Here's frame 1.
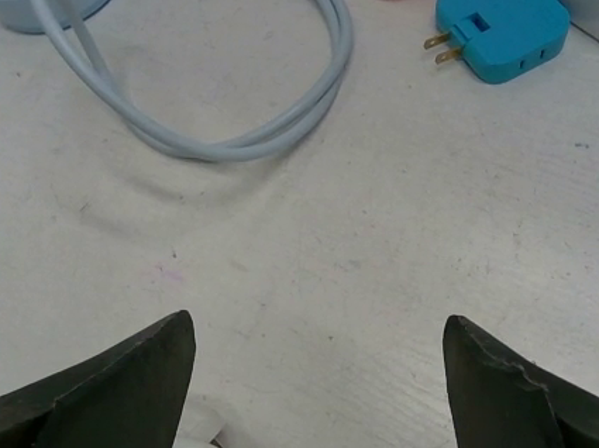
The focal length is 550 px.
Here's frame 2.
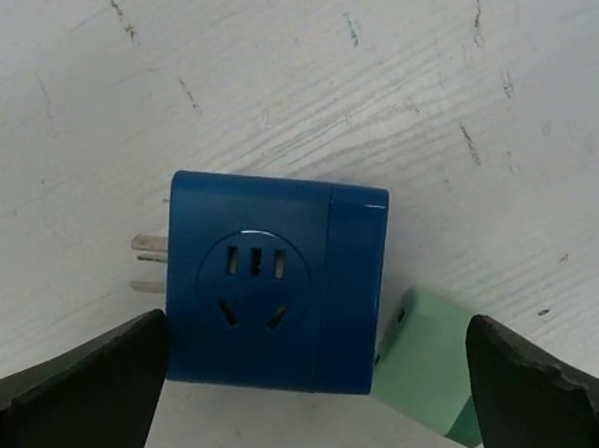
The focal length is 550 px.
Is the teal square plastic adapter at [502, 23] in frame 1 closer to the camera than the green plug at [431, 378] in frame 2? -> No
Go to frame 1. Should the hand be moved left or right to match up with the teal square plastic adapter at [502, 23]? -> Right
